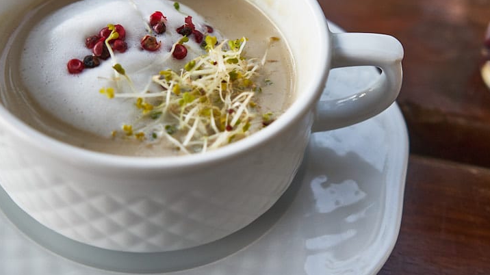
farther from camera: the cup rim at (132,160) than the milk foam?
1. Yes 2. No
2. No
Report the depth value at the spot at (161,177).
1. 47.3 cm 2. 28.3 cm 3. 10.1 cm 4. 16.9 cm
2. 28.3 cm
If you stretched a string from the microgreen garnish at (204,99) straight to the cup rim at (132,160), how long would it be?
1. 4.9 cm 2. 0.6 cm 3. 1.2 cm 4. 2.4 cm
1. 4.9 cm
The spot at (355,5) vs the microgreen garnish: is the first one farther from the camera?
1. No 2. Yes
2. Yes
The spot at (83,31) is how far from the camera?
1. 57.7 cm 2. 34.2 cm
2. 34.2 cm
